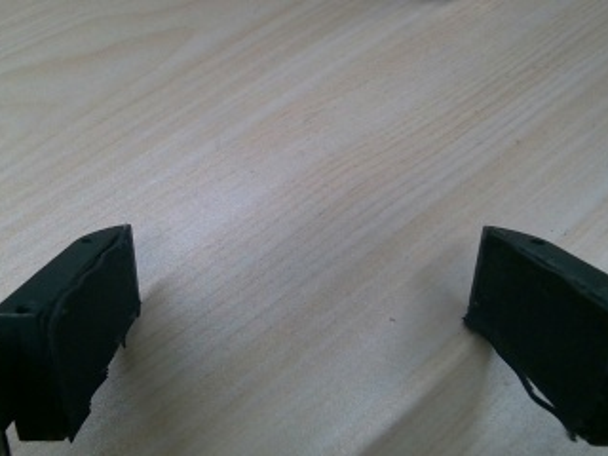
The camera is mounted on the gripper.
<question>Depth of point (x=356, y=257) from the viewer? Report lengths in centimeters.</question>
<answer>11.1 cm</answer>
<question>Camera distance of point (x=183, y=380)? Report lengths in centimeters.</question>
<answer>9.3 cm</answer>
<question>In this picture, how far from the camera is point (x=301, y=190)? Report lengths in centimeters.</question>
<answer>11.9 cm</answer>
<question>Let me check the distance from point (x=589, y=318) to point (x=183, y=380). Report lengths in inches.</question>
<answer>3.1 in</answer>
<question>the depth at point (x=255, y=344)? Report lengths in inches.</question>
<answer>3.9 in</answer>
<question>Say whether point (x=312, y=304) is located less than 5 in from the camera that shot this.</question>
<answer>Yep</answer>
